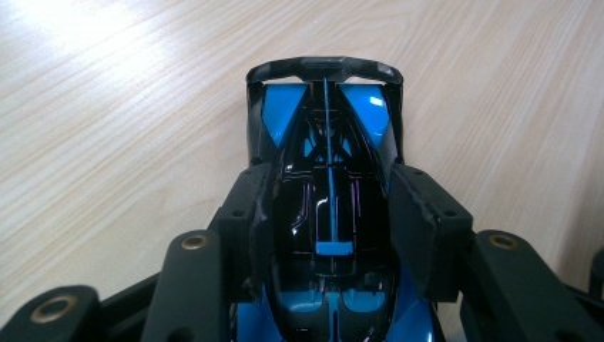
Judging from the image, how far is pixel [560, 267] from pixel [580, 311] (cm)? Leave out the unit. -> 10.4
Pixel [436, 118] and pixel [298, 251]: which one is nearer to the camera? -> pixel [298, 251]
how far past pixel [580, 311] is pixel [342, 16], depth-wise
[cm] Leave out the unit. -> 16.3
